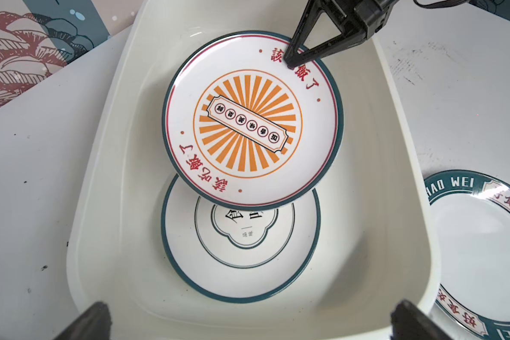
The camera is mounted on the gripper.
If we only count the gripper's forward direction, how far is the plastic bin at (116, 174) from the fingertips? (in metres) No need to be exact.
0.22 m forward.
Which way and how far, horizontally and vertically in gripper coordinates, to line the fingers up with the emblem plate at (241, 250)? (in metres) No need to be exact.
In gripper coordinates, pointing the fingers straight at the emblem plate at (241, 250) calls for a shift of 0.01 m to the left and 0.15 m down.
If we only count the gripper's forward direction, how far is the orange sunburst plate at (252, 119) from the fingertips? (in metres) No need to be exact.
0.22 m forward.
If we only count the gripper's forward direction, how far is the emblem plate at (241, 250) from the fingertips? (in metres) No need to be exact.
0.18 m forward.
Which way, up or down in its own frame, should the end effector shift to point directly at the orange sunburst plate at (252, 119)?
In the end effector's frame, pointing straight at the orange sunburst plate at (252, 119) requires the gripper to move down.
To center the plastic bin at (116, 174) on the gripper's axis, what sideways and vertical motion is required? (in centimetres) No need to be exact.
The alignment correction needed for the plastic bin at (116, 174) in the tool frame is 15 cm to the left and 8 cm down.
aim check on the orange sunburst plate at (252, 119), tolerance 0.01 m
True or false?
False.
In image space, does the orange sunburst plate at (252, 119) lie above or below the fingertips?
The orange sunburst plate at (252, 119) appears above the fingertips in the picture.
